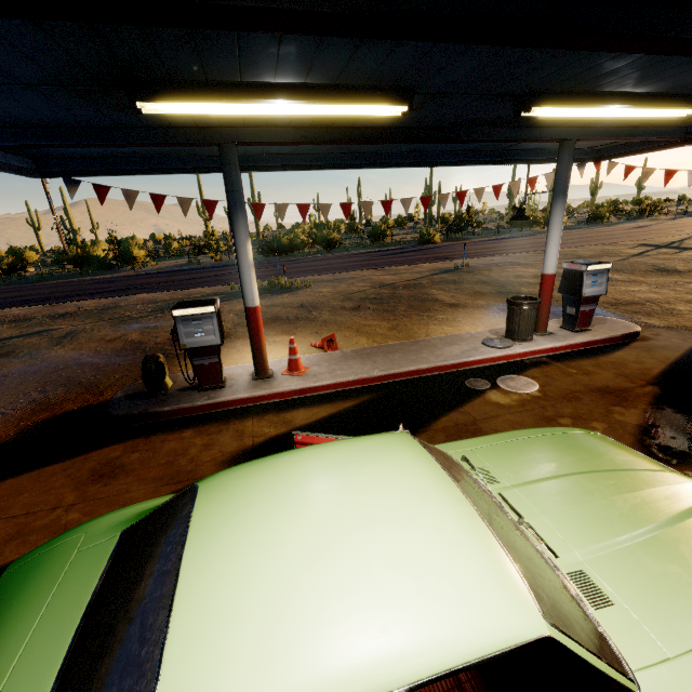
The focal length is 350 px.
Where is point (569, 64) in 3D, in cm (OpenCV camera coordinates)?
(231, -291, 358)

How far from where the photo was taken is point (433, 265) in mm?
17453

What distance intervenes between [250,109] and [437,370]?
510 cm

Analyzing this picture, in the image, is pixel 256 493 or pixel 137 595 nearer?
pixel 137 595

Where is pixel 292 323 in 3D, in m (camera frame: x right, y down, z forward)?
(-1.57, -0.65, 10.14)

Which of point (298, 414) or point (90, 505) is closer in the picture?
point (90, 505)

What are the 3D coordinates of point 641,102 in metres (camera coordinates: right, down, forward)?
(4.05, -3.34, 4.74)

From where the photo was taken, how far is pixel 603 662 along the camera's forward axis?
1448mm

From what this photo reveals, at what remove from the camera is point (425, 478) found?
2080 mm

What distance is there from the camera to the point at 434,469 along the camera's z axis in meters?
2.19

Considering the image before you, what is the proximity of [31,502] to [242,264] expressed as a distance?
4.15 m

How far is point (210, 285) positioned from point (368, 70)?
1402cm

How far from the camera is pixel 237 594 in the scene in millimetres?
1489

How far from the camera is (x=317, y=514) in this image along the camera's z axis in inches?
72.0

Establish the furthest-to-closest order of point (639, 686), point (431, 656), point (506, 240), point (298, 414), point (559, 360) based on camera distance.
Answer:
point (506, 240) → point (559, 360) → point (298, 414) → point (639, 686) → point (431, 656)

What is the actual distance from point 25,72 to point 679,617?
6018mm

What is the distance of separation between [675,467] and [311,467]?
14.8 feet

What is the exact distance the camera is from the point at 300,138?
5.40 metres

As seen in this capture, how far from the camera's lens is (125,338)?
9781mm

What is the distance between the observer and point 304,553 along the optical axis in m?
1.63

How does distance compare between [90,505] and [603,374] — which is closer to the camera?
[90,505]

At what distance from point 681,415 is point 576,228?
3379 centimetres

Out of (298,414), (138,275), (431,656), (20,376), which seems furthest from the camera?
(138,275)
